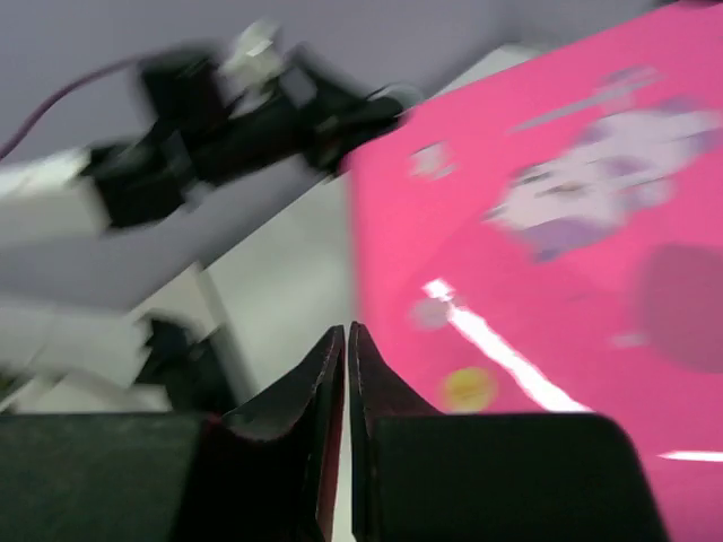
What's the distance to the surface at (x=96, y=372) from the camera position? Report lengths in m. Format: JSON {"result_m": 0.460}
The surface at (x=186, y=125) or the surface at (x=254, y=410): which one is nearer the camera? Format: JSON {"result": "surface at (x=254, y=410)"}
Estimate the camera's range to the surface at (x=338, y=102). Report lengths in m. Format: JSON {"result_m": 0.410}
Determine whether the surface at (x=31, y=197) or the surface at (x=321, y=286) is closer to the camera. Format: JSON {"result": "surface at (x=31, y=197)"}
